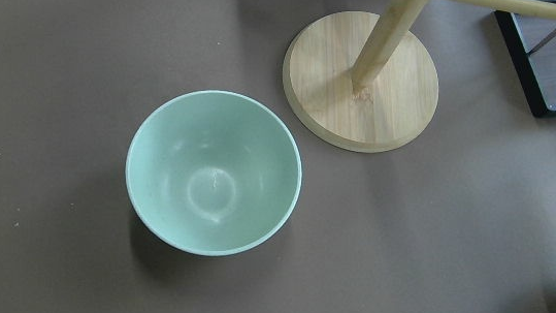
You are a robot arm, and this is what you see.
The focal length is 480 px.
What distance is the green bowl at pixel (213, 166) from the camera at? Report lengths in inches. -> Somewhere near 16.1 in.
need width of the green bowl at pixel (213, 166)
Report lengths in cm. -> Just about 13.2 cm.
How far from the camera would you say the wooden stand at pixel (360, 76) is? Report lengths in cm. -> It's about 43.4 cm away.
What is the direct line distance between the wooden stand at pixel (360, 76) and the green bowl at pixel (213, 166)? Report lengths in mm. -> Roughly 158 mm.
